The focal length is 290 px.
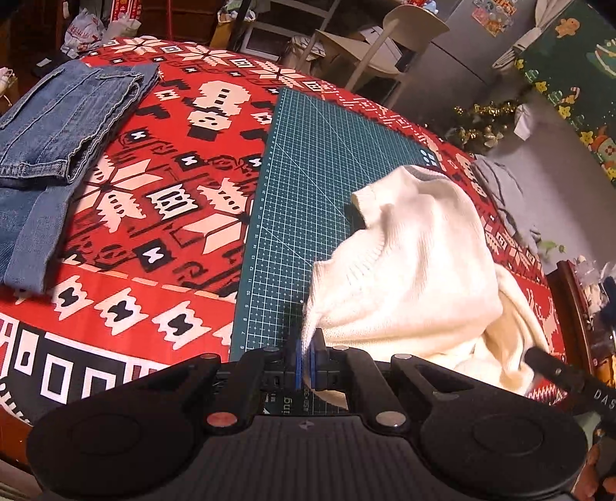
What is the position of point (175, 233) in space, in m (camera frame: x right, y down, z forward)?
(-0.103, -0.029, 0.204)

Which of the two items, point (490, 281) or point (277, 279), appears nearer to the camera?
point (490, 281)

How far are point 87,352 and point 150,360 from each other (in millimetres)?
45

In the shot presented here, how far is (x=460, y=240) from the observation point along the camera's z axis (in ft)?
0.609

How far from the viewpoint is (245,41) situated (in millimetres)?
1360

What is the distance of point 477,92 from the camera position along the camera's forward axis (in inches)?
51.38

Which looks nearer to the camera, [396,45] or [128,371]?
[128,371]

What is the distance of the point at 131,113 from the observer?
0.237 m

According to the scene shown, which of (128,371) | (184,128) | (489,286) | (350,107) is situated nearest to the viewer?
(128,371)

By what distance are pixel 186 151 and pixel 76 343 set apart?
19.9cm

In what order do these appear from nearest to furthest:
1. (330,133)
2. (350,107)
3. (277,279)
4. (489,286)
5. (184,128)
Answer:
(489,286), (277,279), (184,128), (330,133), (350,107)

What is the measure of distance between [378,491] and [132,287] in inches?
7.48

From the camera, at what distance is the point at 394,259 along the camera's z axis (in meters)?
0.183

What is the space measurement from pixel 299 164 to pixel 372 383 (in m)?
0.264

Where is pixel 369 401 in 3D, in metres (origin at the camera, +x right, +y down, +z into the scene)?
(0.017, 0.035, 0.070)

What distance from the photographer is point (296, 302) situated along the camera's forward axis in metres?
0.219

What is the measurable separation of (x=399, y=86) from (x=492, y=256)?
1.055 metres

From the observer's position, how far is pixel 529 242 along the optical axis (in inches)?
18.97

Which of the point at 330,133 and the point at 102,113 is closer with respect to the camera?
the point at 102,113

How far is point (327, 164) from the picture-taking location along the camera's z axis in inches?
12.46

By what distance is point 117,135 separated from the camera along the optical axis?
0.219 meters

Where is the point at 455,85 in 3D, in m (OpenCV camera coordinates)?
(0.895, -1.124, 1.301)

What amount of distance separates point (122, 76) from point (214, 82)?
14.0 centimetres
